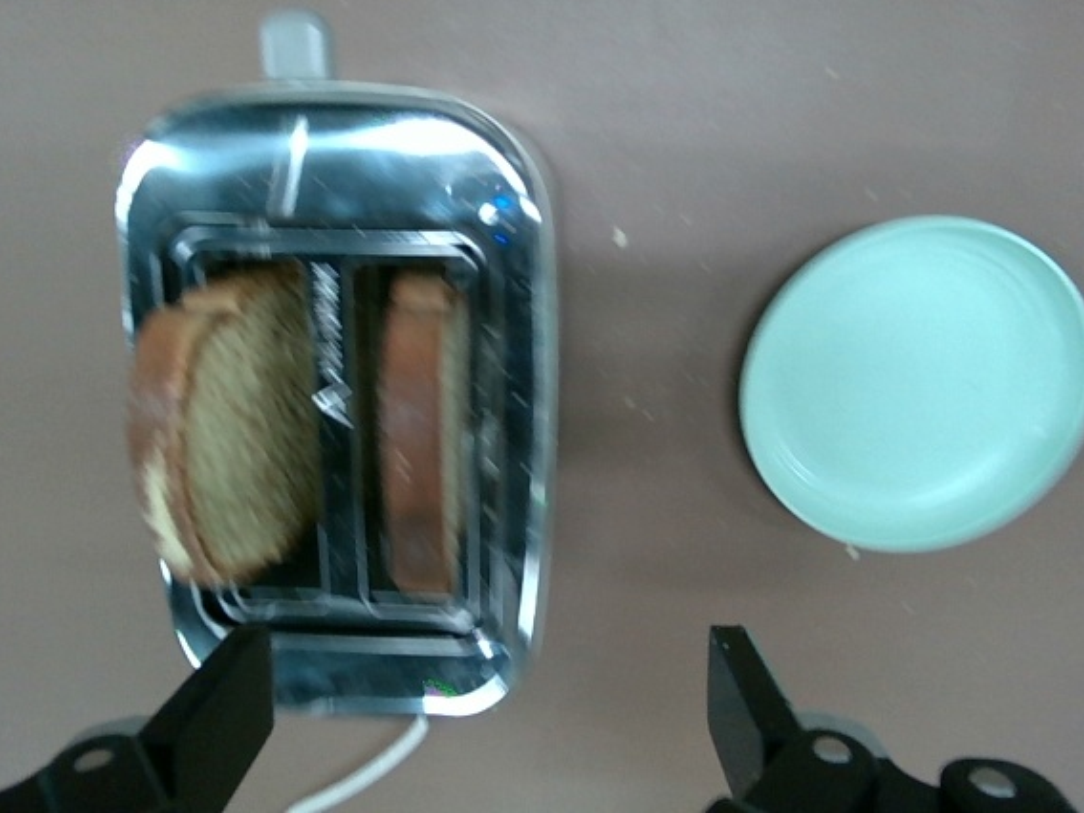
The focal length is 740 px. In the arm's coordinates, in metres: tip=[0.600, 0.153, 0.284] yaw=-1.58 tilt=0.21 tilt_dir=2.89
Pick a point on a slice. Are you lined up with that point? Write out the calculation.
Slice: pixel (224, 450)
Going straight down, the gripper lands at: (525, 448)
Gap right in the picture ≈ -0.098 m
Gap up in the picture ≈ 0.009 m
Picture right, in the arm's axes = (cos(yaw), sin(yaw)) = (cos(-1.58), sin(-1.58)) = (-0.009, -1.000)
Picture up, in the arm's axes = (-sin(yaw), cos(yaw)) = (1.000, -0.009)
Move = gap right × picture right + gap up × picture up = -0.098 × (-0.009, -1.000) + 0.009 × (1.000, -0.009) = (0.010, 0.098) m
Goal = tip + move = (0.600, 0.153) + (0.010, 0.098) = (0.610, 0.251) m
Distance to move = √(0.010² + 0.098²) = 0.099 m
Lined up (within 0.02 m)? 0.099 ≥ 0.02, so no
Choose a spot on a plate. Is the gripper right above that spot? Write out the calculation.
Plate: pixel (922, 364)
Going straight down, the gripper lands at: (525, 448)
Gap right in the picture ≈ 0.220 m
Gap up in the picture ≈ -0.024 m (measured parallel to the ground, though from here the point appears above the landing spot)
Picture right, in the arm's axes = (cos(yaw), sin(yaw)) = (cos(-1.58), sin(-1.58)) = (-0.009, -1.000)
Picture up, in the arm's axes = (-sin(yaw), cos(yaw)) = (1.000, -0.009)
Move = gap right × picture right + gap up × picture up = 0.220 × (-0.009, -1.000) + (-0.024) × (1.000, -0.009) = (-0.026, -0.220) m
Goal = tip + move = (0.600, 0.153) + (-0.026, -0.220) = (0.574, -0.067) m
Distance to move = √((-0.026)² + (-0.220)²) = 0.222 m
Lined up (within 0.02 m)? 0.222 ≥ 0.02, so no
